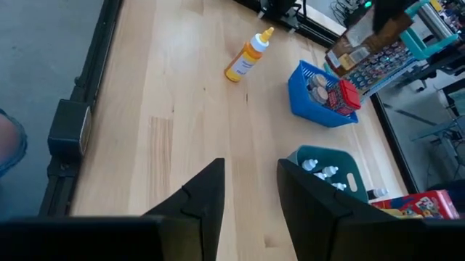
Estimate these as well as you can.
If this image loads line by line from the top down, which of the small white bottle near (309, 164) or the orange bottle near (249, 55) appears on screen first?
=> the orange bottle
Suppose a toy car drives from the small white bottle near (309, 164) straight to the photo's left side. Does it have to cross the middle of the photo?
=> yes
